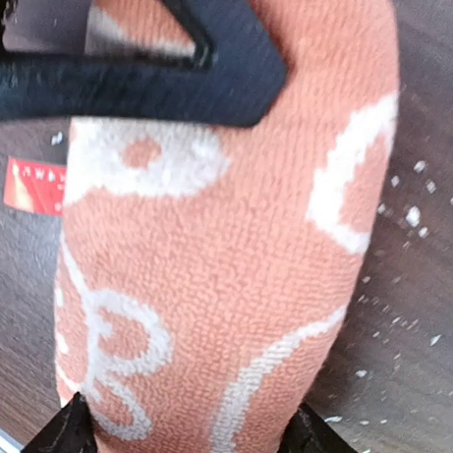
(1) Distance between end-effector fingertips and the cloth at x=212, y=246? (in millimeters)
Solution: 60
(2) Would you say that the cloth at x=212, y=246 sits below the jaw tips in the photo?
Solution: no
